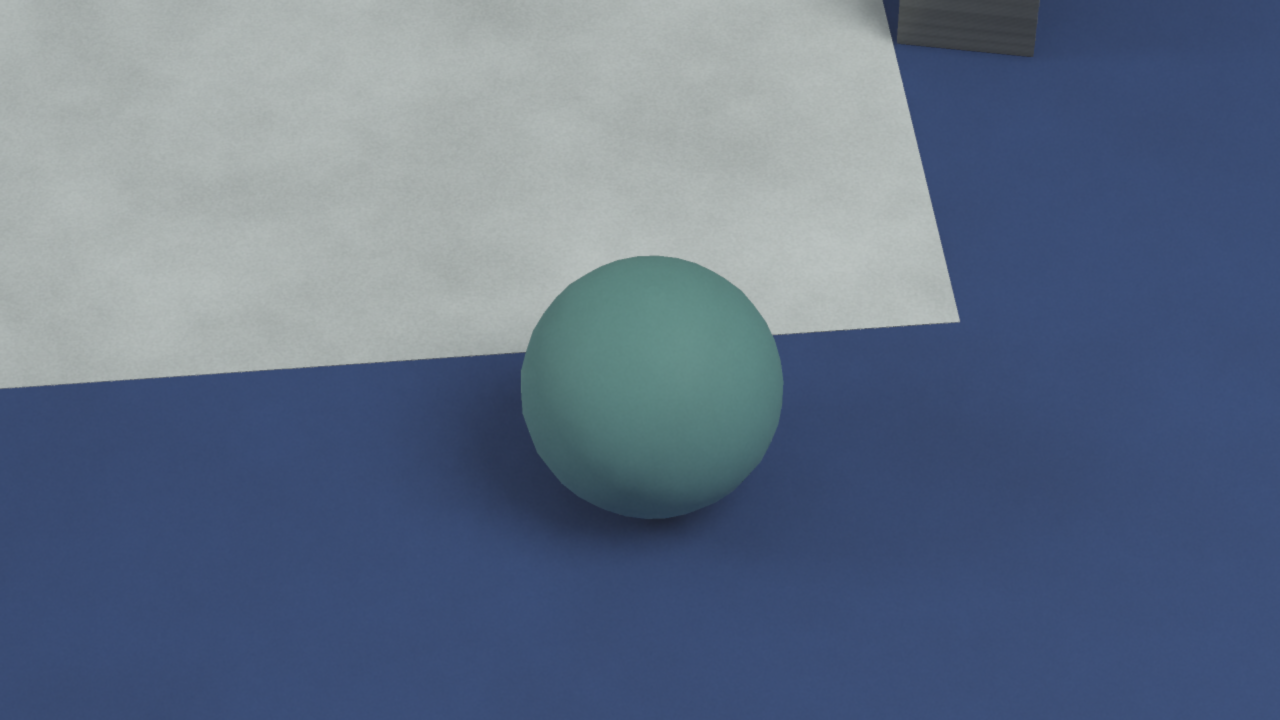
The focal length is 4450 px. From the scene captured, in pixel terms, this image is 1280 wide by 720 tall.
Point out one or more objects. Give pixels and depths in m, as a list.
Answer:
- ball (651, 387): 0.936 m

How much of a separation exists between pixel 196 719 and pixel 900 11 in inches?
10.68

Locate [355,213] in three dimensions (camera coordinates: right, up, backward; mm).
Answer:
(-67, 34, -1046)

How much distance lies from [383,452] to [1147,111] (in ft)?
0.706

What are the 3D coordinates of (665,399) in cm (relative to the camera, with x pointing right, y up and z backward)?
(0.5, -0.8, -93.6)

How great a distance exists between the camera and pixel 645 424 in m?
0.937

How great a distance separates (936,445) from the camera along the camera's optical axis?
0.993 meters

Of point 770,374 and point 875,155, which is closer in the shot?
point 770,374

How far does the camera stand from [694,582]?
962 mm

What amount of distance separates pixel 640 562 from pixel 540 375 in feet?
0.160

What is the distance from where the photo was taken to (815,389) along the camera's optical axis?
3.299 feet

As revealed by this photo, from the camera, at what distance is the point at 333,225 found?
3.421 feet

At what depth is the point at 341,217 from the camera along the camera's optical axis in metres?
1.045

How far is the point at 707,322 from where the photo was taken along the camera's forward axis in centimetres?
94.3

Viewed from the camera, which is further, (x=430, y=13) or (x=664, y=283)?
(x=430, y=13)

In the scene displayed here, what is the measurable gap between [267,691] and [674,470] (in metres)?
0.098

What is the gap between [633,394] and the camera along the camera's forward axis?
0.937 metres

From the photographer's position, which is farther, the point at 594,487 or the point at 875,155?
the point at 875,155
